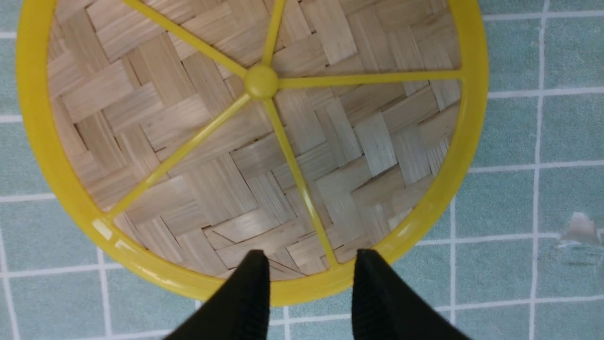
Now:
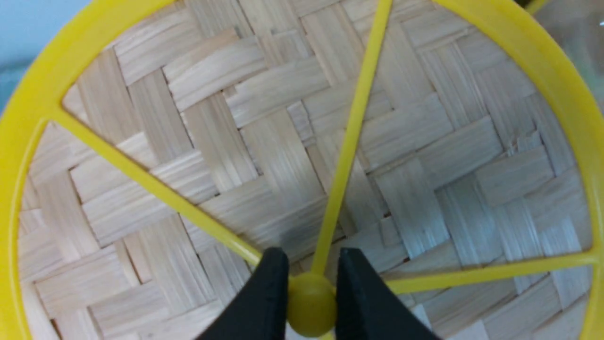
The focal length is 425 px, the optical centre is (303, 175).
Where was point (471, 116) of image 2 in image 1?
out of view
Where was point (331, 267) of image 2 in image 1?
moved
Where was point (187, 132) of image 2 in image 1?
out of view
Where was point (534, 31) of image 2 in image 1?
out of view
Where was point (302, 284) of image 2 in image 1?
moved
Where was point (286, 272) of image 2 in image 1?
on the gripper
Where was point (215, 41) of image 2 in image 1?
out of view
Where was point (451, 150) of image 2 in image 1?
out of view
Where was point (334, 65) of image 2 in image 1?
out of view
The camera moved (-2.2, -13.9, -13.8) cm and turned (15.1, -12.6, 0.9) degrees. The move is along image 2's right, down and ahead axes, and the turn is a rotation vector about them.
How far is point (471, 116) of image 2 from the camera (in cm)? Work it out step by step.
Match in image 1: out of view, so can't triangulate
Depth by eye: about 13.5 cm
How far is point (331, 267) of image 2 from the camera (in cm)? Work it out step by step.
Match in image 1: it moved, so can't triangulate
Depth by eye: about 12.5 cm
